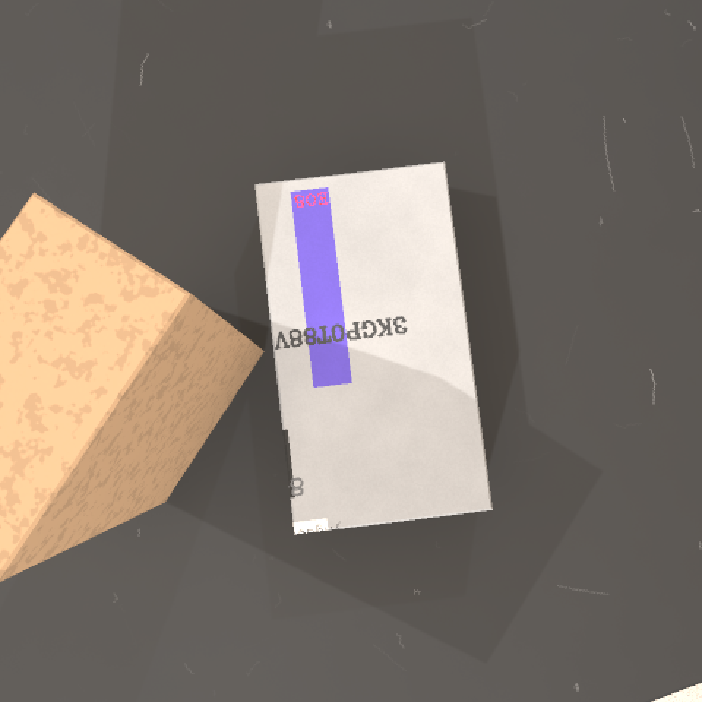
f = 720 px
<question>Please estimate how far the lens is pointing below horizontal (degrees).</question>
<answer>Roughly 85 deg.</answer>
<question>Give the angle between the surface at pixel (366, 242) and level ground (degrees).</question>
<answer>Roughly 0 deg.</answer>
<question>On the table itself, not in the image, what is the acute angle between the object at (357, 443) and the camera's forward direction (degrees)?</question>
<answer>Roughly 12 deg.</answer>
